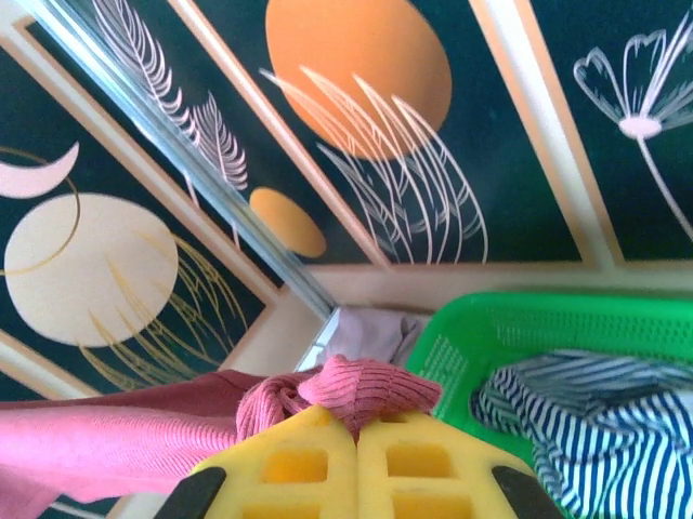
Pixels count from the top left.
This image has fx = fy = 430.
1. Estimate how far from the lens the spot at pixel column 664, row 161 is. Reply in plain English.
The camera is separated from the spot at pixel column 664, row 161 by 36.5 cm.
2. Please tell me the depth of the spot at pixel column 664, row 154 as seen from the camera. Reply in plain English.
The spot at pixel column 664, row 154 lies at roughly 35.9 cm from the camera.
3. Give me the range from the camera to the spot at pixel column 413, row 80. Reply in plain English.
The distance between the lens and the spot at pixel column 413, row 80 is 43.4 cm.
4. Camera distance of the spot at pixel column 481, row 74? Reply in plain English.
In camera coordinates, the spot at pixel column 481, row 74 has a depth of 39.1 cm.
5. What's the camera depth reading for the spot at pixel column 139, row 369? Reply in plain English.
The camera is separated from the spot at pixel column 139, row 369 by 74.2 cm.
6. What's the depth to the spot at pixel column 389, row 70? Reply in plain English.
As far as I can tell, the spot at pixel column 389, row 70 is 44.0 cm from the camera.
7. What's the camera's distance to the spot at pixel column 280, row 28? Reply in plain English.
The spot at pixel column 280, row 28 is at a depth of 47.2 cm.
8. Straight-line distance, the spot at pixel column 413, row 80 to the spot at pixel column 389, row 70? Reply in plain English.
The real-world distance between the spot at pixel column 413, row 80 and the spot at pixel column 389, row 70 is approximately 2.7 cm.
